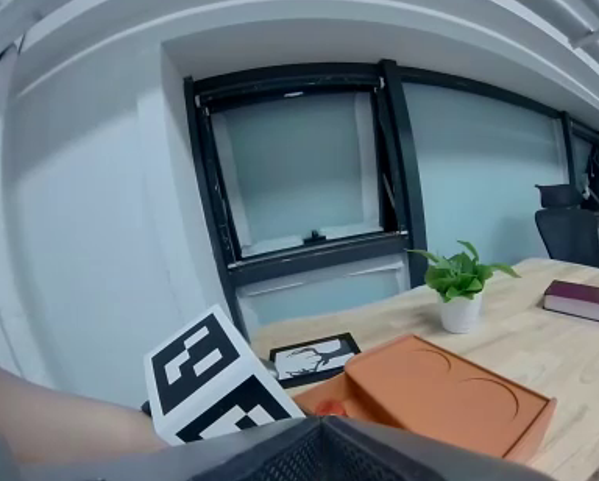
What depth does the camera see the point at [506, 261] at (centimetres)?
127 cm
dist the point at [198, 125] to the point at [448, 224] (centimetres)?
135 cm
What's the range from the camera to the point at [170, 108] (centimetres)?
79 cm
